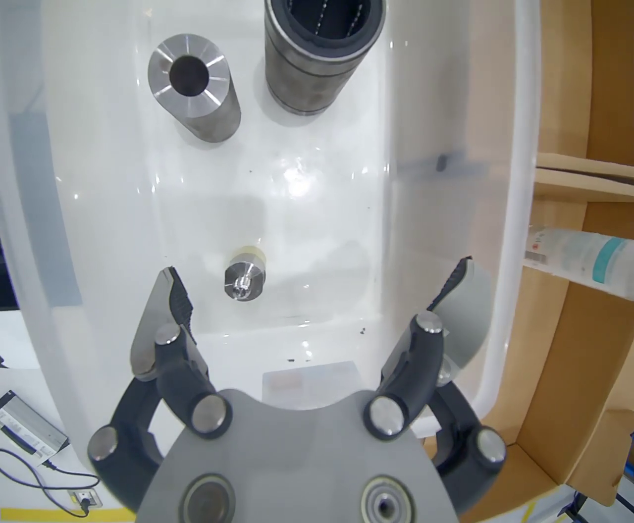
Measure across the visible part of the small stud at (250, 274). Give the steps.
Real size ≈ 2.3 cm
Endpoints: (225, 273), (265, 276)
Size in the image = sqrt((265 - 225)^2 + (276 - 273)^2) = 40 px
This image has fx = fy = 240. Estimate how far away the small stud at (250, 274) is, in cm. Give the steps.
Distance = focal length * real size / size in the image = 240 * 2.3 / 40 = 13.8 cm
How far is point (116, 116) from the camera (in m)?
0.15
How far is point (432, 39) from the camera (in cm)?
12.5
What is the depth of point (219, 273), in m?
0.18
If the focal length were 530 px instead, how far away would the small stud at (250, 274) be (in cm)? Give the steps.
Distance = focal length * real size / size in the image = 530 * 2.3 / 40 = 30.5 cm
